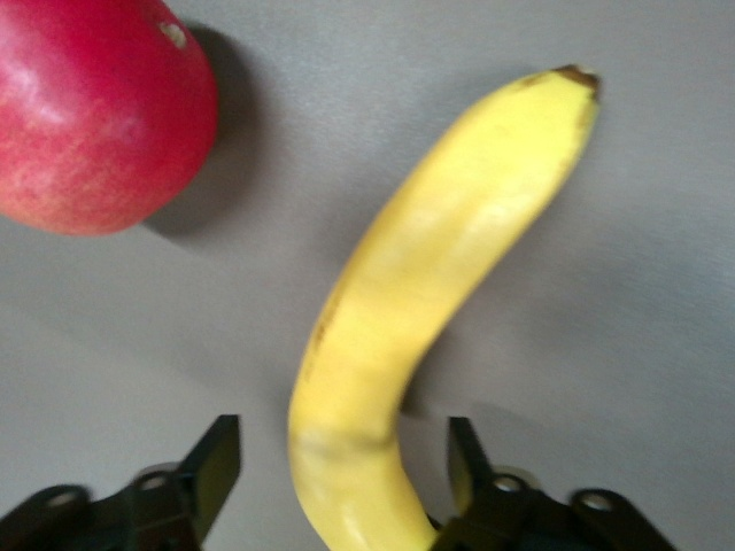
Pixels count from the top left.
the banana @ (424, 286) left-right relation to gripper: right
